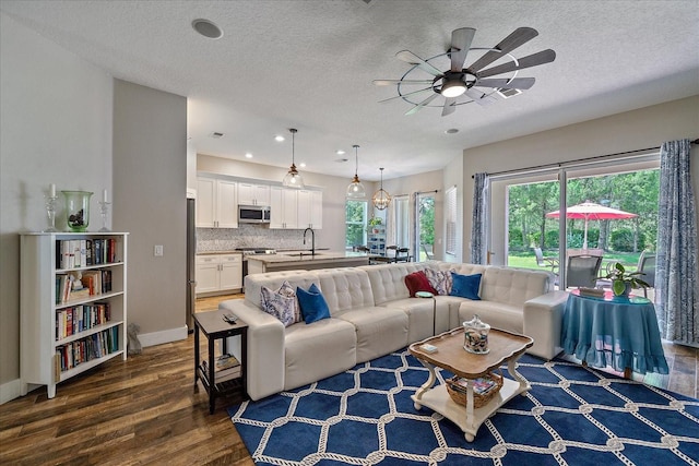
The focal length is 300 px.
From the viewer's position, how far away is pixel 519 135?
199 inches

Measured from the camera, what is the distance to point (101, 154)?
3100mm

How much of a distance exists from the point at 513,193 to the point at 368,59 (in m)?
3.95

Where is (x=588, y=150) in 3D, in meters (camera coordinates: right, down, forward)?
(3.44, -1.20, 4.29)

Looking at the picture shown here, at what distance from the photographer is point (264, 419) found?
6.97 feet

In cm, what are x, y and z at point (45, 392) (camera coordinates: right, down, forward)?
(-252, 132, 246)

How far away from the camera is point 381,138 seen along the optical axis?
5.15m

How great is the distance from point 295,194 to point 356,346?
5.27 metres

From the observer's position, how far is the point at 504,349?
2.27 metres

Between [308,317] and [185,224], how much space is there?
204 cm

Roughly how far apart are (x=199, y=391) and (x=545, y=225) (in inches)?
209

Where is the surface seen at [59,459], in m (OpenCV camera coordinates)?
(-1.69, 1.32, 1.74)

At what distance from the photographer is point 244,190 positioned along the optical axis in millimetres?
6703

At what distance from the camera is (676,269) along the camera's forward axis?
351 cm

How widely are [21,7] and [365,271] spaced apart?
374 centimetres

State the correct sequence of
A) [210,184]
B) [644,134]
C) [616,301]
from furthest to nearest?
[210,184] > [644,134] > [616,301]

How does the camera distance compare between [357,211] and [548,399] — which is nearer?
[548,399]

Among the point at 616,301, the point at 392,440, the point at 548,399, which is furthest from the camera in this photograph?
the point at 616,301

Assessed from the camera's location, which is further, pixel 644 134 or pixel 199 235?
pixel 199 235

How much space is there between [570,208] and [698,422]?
10.6 feet

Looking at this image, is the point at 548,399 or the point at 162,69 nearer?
the point at 548,399

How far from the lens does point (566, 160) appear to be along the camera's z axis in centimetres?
451

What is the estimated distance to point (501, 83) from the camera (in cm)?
250
